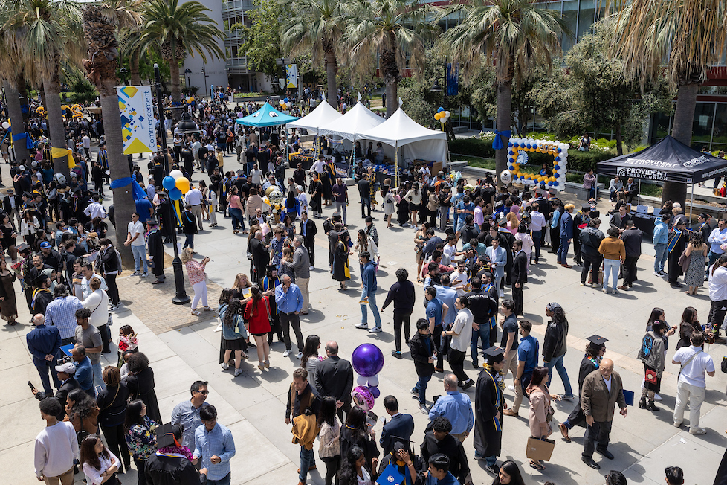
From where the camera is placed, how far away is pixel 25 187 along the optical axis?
18.8m

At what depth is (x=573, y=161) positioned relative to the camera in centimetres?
2602

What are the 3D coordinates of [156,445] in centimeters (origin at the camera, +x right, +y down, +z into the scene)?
(-201, 197, 564)

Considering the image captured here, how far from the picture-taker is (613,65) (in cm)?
2134

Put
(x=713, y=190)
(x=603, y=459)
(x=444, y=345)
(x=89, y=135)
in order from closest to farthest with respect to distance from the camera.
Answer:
(x=603, y=459) < (x=444, y=345) < (x=713, y=190) < (x=89, y=135)

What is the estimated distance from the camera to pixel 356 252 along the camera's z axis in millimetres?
14813

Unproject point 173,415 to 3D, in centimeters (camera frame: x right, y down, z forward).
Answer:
(-203, 184, 621)

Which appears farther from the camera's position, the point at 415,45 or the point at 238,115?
the point at 238,115

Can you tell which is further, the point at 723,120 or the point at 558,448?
the point at 723,120

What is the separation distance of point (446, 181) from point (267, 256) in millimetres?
7750

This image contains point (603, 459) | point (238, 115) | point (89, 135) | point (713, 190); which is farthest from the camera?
point (238, 115)

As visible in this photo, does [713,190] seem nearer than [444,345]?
No

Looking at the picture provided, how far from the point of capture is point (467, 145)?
103ft

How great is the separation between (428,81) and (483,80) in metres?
3.16

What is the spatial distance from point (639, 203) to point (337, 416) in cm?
1691

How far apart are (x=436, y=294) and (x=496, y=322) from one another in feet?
3.89

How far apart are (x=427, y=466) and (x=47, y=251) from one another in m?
9.17

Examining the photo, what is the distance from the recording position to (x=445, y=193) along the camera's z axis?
1696 cm

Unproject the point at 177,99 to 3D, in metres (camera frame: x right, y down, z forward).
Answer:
(-11.84, -9.11, 36.55)

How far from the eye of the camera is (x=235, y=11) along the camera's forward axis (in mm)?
67760

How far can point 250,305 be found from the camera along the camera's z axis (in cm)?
923

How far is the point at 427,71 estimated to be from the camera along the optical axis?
3021 cm

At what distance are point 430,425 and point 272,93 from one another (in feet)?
211
